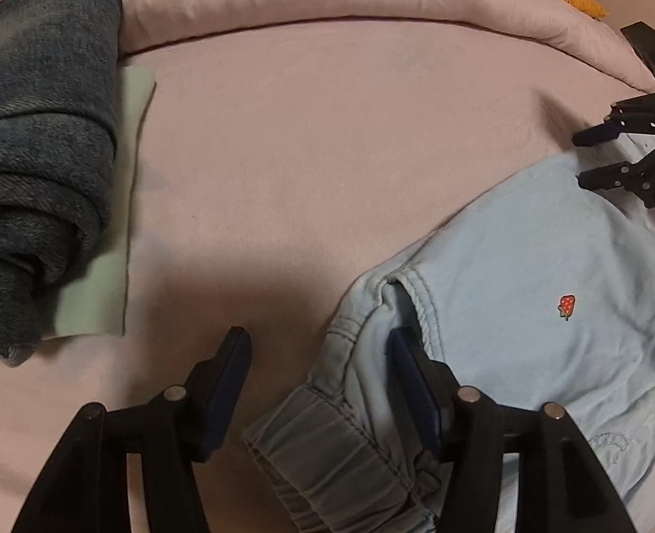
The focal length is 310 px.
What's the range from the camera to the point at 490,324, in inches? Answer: From the viewpoint of this photo, the point at 490,324 is 4.2 inches away.
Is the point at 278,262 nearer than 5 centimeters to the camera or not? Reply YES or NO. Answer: NO
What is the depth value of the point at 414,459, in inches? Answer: The distance from the camera to the point at 414,459 is 3.3 inches.
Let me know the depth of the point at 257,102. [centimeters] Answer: The camera is separated from the point at 257,102 by 13.5 centimeters.
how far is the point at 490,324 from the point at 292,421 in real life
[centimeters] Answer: The distance from the point at 292,421 to the point at 490,324 is 8.3 centimeters.
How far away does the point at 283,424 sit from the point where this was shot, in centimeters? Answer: The point at 283,424 is at a depth of 9.1 centimeters.
